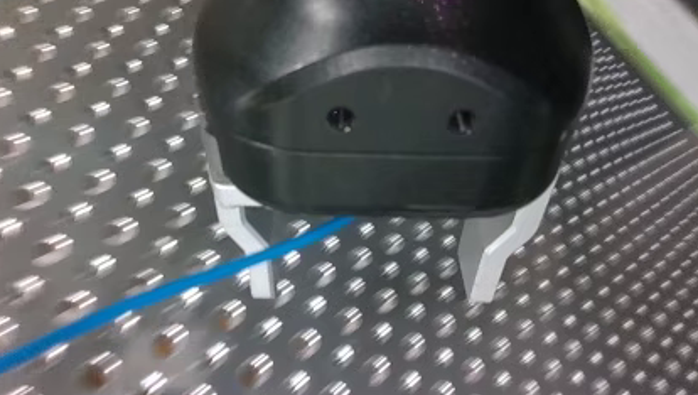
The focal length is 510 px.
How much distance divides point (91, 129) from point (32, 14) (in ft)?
0.179

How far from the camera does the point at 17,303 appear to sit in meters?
0.143

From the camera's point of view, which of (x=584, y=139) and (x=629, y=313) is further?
(x=584, y=139)

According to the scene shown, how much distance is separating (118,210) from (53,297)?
0.034 m

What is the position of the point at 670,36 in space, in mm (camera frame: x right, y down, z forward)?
(302, -151, 484)

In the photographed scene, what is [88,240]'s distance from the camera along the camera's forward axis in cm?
16.0

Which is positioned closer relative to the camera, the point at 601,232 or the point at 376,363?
the point at 376,363

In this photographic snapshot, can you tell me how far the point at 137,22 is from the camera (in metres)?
0.212

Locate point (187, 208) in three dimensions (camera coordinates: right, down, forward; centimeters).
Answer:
(-5.6, 0.4, 18.0)

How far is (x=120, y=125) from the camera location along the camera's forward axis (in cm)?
18.5

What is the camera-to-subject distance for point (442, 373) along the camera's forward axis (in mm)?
190

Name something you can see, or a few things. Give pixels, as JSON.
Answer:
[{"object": "blue cable", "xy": [155, 296]}]

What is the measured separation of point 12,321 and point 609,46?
0.430 meters

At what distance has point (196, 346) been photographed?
157 millimetres

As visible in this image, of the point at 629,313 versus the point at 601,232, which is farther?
the point at 601,232

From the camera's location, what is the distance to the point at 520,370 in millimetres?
207

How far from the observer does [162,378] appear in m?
0.149

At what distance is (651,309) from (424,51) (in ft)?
0.821
